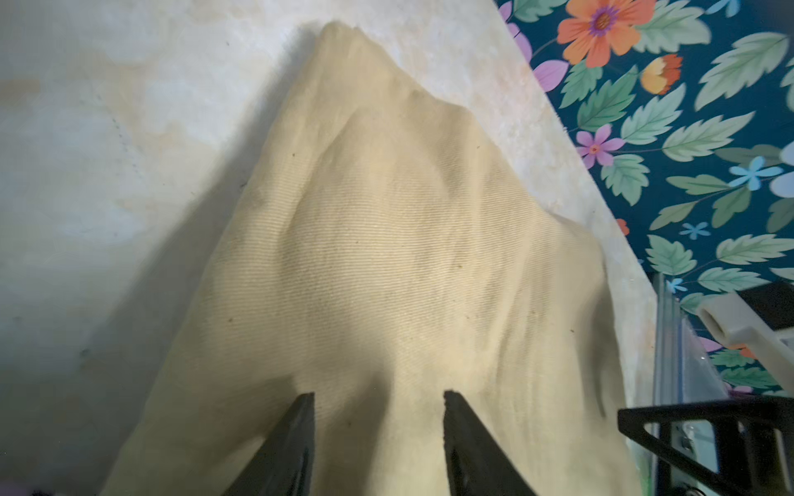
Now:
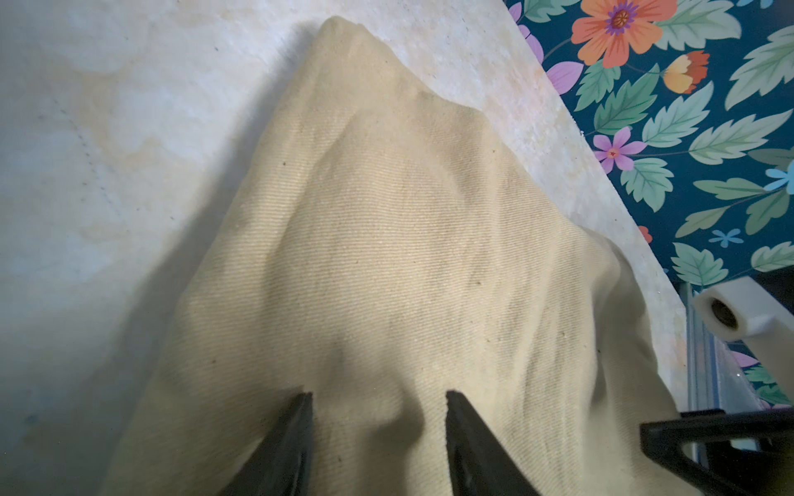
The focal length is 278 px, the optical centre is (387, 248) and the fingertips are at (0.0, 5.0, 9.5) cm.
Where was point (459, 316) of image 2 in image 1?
[443, 295]
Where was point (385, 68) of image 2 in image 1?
[380, 69]
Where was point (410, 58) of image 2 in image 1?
[403, 54]
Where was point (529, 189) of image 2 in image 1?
[509, 183]
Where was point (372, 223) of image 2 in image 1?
[369, 209]
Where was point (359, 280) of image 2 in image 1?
[359, 258]
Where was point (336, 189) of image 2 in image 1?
[338, 178]
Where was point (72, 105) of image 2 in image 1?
[106, 92]
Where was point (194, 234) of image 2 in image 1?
[210, 207]
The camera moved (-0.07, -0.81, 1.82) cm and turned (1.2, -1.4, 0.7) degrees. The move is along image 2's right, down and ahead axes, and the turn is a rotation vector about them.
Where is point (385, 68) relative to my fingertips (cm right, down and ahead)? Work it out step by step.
Match in image 1: (380, 69)
Lens distortion: small
With the camera's turn undone = (380, 69) rotated by (-1.2, 1.4, -0.7) degrees = (385, 77)
Disparity in y = 77 - 68 = 9 px, too small to triangulate
Depth by eye ≈ 17.2 cm
Right of the camera ≈ -0.1 cm
Down from the camera ≈ -10.5 cm
Offset = (right, down, depth) - fingertips = (-0.1, -10.5, 17.2) - (0.0, 5.0, 9.5) = (-0.1, -15.5, 7.7) cm
If I closed now, would that point be between the fingertips? no
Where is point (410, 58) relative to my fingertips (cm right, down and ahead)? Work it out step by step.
Match in image 1: (403, 54)
Lens distortion: small
With the camera's turn undone = (403, 54) rotated by (-1.2, 1.4, -0.7) degrees = (407, 62)
Disparity in y = 62 - 58 = 4 px, too small to triangulate
Depth by eye ≈ 19.9 cm
Right of the camera ≈ 1.7 cm
Down from the camera ≈ -12.8 cm
Offset = (right, down, depth) - fingertips = (1.7, -12.8, 19.9) - (0.0, 5.0, 9.5) = (1.7, -17.8, 10.4) cm
If I closed now, would that point be between the fingertips? no
